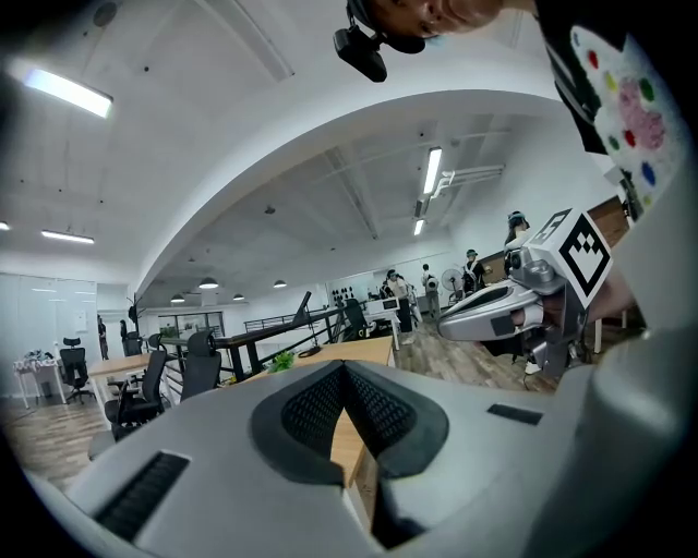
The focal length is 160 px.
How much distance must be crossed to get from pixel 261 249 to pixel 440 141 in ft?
18.34

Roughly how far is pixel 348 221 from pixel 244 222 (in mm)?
2923

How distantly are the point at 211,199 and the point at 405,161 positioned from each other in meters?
3.35

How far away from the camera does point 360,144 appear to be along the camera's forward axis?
90.78 inches

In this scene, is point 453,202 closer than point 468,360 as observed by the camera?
No

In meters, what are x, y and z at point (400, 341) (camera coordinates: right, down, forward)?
(1.164, 1.398, 3.435)

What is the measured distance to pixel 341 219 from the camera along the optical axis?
471.1 cm

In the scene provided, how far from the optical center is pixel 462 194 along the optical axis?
140.11 inches

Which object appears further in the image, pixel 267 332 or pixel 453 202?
pixel 453 202

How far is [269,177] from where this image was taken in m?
1.12

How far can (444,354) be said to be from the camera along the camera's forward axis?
226.8 cm

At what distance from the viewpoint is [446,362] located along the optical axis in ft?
6.60

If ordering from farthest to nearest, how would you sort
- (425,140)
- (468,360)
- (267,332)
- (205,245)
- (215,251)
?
(215,251), (205,245), (425,140), (468,360), (267,332)

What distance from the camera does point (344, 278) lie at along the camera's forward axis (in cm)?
577.1

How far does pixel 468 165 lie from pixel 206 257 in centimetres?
754.0

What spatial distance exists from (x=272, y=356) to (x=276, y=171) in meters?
1.52

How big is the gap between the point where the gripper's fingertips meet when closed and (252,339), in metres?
1.31

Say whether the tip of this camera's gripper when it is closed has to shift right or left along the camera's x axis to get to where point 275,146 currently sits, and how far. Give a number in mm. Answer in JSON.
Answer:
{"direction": "left", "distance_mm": 513}

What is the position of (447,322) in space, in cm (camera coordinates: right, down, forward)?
(10.4, 4.5, 15.4)

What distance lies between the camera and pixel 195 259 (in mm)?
4227

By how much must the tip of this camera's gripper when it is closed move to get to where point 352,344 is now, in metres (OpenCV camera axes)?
(0.031, 0.513, 1.240)

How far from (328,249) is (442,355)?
487.1 cm

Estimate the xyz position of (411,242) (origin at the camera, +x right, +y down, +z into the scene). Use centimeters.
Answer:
(231.5, -133.4, 572.5)

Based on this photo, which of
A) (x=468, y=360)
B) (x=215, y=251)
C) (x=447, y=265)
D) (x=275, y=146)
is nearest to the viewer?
(x=275, y=146)

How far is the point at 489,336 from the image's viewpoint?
0.13 meters

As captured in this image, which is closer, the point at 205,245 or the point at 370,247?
the point at 205,245

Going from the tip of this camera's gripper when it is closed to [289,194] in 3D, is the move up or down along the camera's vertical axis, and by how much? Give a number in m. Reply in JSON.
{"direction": "up", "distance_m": 1.892}
